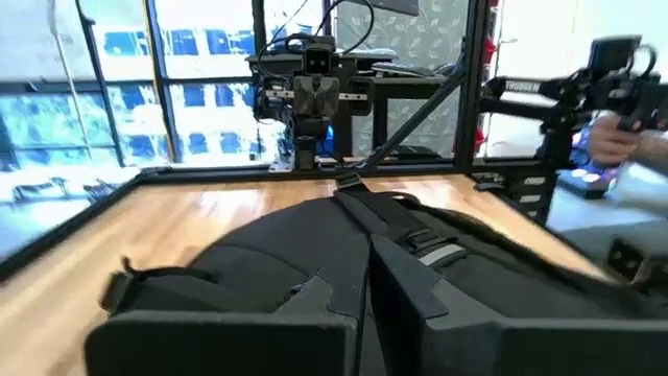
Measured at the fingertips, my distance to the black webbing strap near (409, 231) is 23.2 centimetres.
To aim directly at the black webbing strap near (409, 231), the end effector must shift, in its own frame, down.
